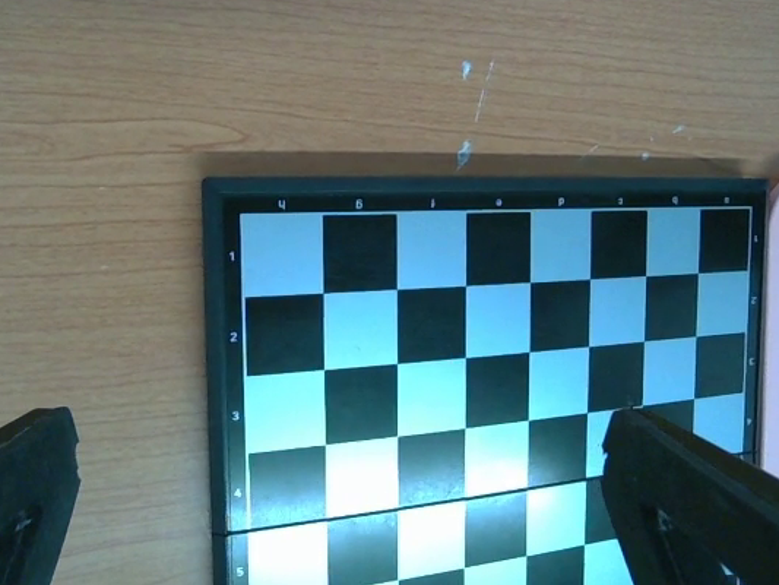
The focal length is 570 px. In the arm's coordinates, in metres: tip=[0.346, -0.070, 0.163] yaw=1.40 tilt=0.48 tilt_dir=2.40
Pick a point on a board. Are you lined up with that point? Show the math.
Board: pixel (427, 345)
Where the gripper would land: (249, 313)
Offset right in the image ≈ 0.075 m
Offset up in the image ≈ -0.017 m
Image right, in the arm's axes = (cos(yaw), sin(yaw)) = (cos(1.40), sin(1.40)) = (0.170, 0.985)
Image up, in the arm's axes = (-sin(yaw), cos(yaw)) = (-0.985, 0.170)
Move = offset right × image right + offset up × image up = 0.075 × (0.170, 0.985) + (-0.017) × (-0.985, 0.170) = (0.029, 0.071) m
Goal = tip + move = (0.346, -0.070) + (0.029, 0.071) = (0.375, 0.001) m
Length of the move = √(0.029² + 0.071²) = 0.077 m
Lined up (within 0.02 m)? 0.077 ≥ 0.02, so no
